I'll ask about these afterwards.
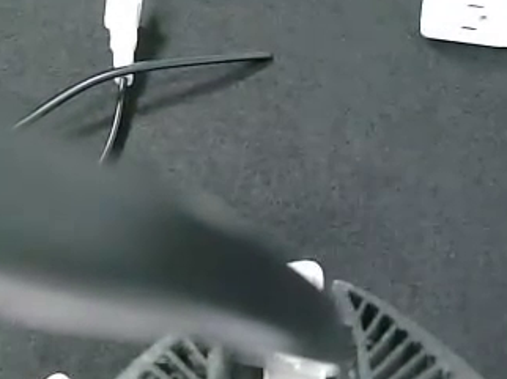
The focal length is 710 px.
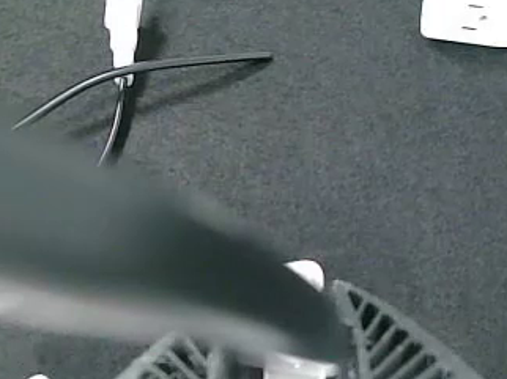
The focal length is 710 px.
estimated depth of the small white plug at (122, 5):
31.7 cm
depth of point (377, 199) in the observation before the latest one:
26.7 cm
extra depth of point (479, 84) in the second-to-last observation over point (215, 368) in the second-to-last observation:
17.9 cm
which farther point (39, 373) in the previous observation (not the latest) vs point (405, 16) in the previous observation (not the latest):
point (405, 16) in the previous observation (not the latest)
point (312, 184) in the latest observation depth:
27.4 cm
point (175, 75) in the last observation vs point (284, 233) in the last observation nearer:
point (284, 233) in the last observation
